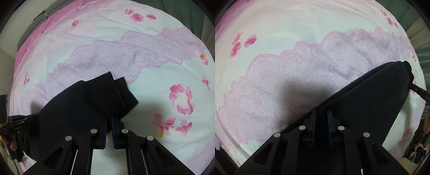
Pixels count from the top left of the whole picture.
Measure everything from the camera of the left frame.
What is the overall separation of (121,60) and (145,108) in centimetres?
10.9

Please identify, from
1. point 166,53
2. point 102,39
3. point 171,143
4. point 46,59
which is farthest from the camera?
point 46,59

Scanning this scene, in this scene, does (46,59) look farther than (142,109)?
Yes

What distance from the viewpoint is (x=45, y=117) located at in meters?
0.14

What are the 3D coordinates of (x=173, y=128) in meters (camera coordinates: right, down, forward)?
(0.127, 0.070, 0.114)

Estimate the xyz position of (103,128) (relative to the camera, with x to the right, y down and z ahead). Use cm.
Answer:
(-0.6, 3.6, 7.8)

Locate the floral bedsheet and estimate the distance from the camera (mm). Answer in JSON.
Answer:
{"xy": [154, 86], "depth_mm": 144}

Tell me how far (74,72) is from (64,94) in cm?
7.8

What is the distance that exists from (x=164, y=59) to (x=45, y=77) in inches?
14.29

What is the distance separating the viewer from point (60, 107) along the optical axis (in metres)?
0.13

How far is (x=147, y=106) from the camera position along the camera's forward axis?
0.463ft

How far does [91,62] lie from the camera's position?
0.591ft

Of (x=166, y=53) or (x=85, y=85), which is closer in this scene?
(x=85, y=85)

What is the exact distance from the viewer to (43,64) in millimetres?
246

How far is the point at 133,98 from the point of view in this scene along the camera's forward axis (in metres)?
0.15

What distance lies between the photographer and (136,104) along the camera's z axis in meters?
0.15

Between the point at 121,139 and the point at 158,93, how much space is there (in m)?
0.12

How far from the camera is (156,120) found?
0.13 metres
